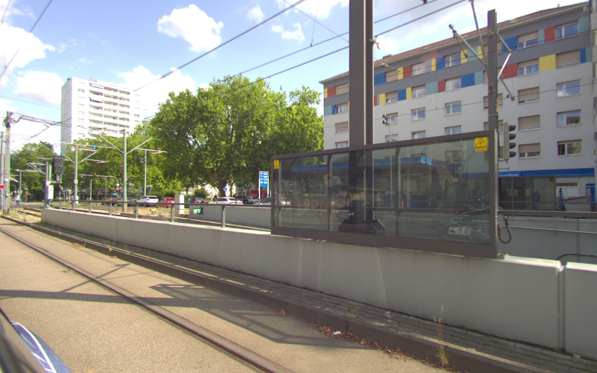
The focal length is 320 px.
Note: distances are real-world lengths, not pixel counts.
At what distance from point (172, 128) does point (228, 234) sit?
3627 centimetres

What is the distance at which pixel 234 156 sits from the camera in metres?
53.0

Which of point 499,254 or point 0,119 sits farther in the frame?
point 0,119

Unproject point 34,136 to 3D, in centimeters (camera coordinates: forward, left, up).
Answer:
(3060, 2487, 458)

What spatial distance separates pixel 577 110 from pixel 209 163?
4330 cm

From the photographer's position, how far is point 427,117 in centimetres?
3999

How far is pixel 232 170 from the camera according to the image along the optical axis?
52.6m

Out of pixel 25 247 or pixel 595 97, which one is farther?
pixel 595 97

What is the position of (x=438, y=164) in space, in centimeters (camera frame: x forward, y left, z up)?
(336, -145, 22)

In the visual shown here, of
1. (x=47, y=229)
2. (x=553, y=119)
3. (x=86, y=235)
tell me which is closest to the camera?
(x=86, y=235)

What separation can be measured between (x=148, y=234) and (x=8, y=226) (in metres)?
13.2

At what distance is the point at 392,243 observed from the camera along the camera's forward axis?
12.1m

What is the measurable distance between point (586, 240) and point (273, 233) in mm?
11028

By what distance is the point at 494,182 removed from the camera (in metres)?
3.00

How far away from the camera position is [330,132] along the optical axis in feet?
163

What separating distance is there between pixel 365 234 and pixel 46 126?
88.7 feet

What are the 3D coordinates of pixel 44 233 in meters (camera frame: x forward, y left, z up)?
(12.90, 10.11, -1.81)

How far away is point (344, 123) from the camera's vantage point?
48.4m

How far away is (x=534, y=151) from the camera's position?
33.0 metres

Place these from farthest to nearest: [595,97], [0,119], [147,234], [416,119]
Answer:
[416,119] > [595,97] > [0,119] > [147,234]

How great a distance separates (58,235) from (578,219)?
53.8ft

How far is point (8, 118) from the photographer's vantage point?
78.8 ft

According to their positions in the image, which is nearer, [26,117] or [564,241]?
[564,241]
